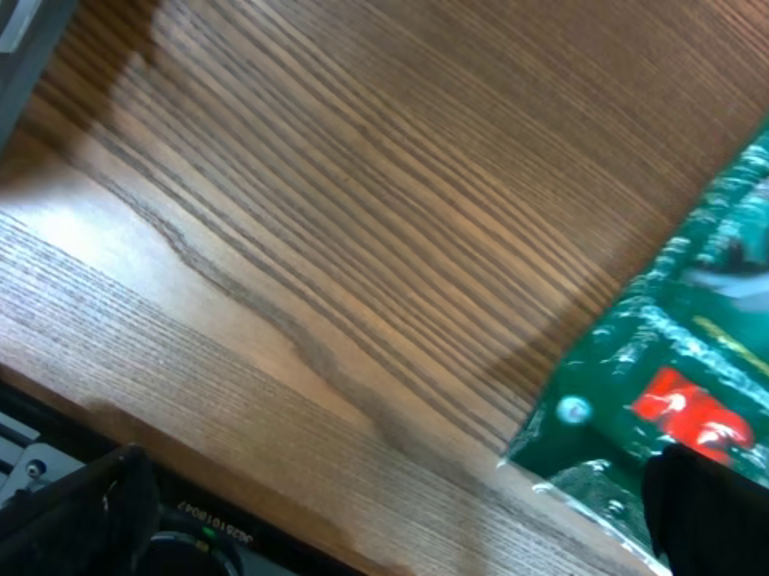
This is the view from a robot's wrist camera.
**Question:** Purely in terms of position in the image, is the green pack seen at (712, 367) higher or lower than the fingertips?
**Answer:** Higher

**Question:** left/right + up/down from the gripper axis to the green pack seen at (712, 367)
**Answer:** 0.160 m right / 0.084 m down

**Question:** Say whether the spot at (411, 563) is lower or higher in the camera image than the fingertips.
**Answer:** Lower

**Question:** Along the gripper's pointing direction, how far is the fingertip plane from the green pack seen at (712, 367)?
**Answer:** About 0.156 m

